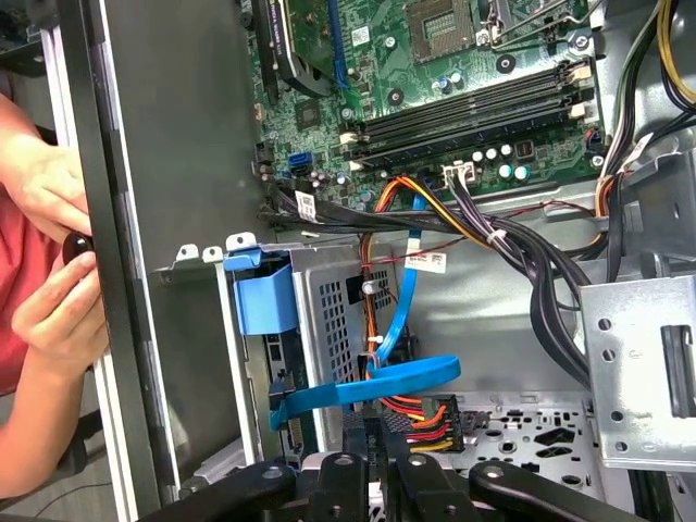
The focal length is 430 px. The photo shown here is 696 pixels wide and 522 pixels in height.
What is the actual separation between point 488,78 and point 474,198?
0.078 meters

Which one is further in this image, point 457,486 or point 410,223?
point 410,223

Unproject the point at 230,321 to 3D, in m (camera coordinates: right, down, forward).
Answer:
(-0.057, 0.027, 0.212)

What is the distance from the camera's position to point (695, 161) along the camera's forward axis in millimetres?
128

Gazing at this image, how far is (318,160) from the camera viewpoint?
335mm

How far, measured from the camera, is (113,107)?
0.713ft

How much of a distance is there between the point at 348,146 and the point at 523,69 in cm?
12.8

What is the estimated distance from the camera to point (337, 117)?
12.97 inches

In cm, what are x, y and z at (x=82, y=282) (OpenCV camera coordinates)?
(-25.2, 1.6, 41.0)

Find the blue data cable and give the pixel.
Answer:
[375,381]

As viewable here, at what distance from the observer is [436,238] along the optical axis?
26.9cm

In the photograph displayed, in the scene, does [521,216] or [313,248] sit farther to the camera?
[521,216]

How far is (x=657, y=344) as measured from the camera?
132 millimetres

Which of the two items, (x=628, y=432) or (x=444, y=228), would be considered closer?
(x=628, y=432)

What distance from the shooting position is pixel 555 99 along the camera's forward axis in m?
0.262

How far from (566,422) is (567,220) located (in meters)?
0.129

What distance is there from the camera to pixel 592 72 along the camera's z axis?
24.9cm

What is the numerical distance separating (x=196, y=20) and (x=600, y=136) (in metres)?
0.277
